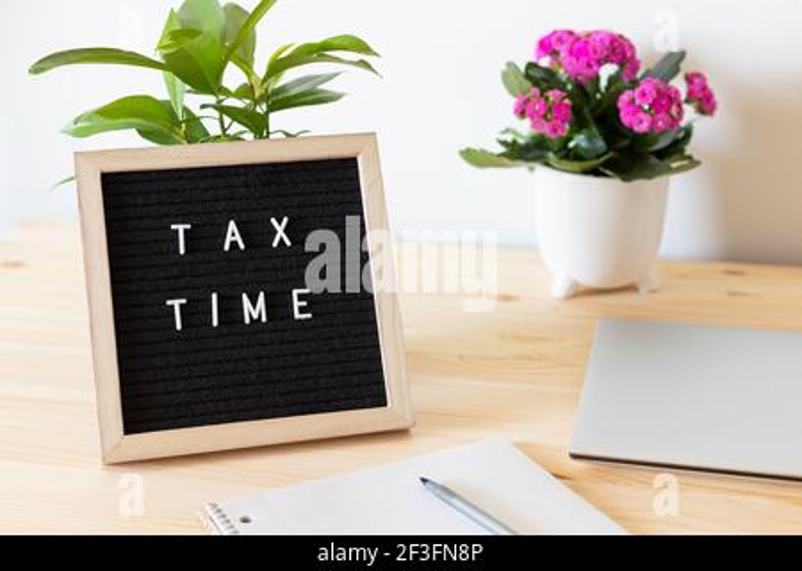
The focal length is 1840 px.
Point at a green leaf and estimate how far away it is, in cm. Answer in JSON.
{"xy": [95, 59], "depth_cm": 149.4}
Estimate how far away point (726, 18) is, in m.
1.876
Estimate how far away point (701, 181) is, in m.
1.950
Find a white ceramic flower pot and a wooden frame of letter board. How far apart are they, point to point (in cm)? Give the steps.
White ceramic flower pot: pixel (599, 231), depth: about 177.7 cm
Wooden frame of letter board: pixel (104, 302), depth: about 148.7 cm
Offset across the image: about 43.7 cm
Depth offset = 177.7 - 148.7 = 29.0 cm
Distance = sqrt(offset across the image^2 + depth offset^2) = sqrt(43.7^2 + 29.0^2) = 52.4 cm
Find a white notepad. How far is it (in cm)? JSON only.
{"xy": [416, 505], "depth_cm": 139.7}
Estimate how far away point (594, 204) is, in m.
1.764
